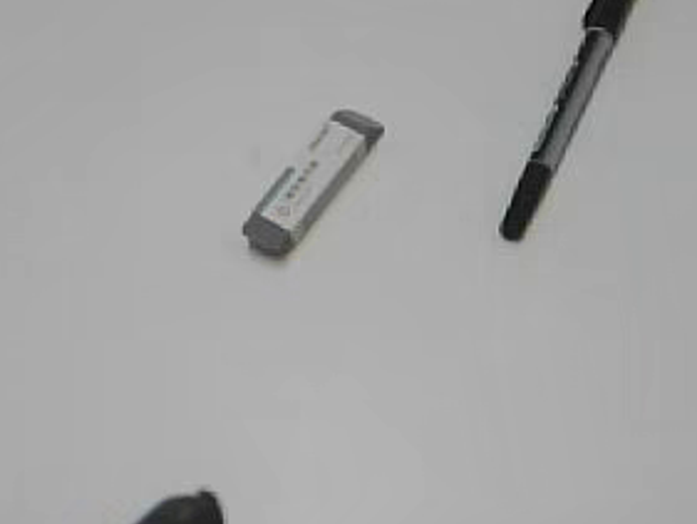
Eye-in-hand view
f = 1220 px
Less than 100 centimeters between the lens and the eraser near (313, 180)?
Yes.
Distance of the pen near (576, 85) from the lens? Use a full sentence.
The pen near (576, 85) lies at roughly 42.0 centimeters from the camera.
Kindly provide the distance between the pen near (576, 85) and the eraser near (313, 180). Use a full sentence.
The vector from the pen near (576, 85) to the eraser near (313, 180) has a length of 9.9 centimeters.
Is point (385, 361) nearer than 20 centimeters to the camera or not?
No.
Which one is more distant from the lens: point (120, 3) or point (403, 286)? Use a full sentence.
From the camera's viewpoint, the farther of point (120, 3) and point (403, 286) is point (120, 3).
When you look at this photo, can you tell me which of the two, point (172, 189) or point (477, 512), is positioned farther away from the camera that took it? Use a full sentence.
Ranking point (172, 189) and point (477, 512) by depth, the farther comes out as point (172, 189).
Not the pixel distance, the real one: how far is point (385, 361) from point (403, 286)? Use a full sentence.
Between point (385, 361) and point (403, 286), the distance is 2.7 centimeters.
From the camera, how far is point (375, 180)? Use a full sentence.
From the viewpoint of this photo, point (375, 180) is 41.3 centimeters away.
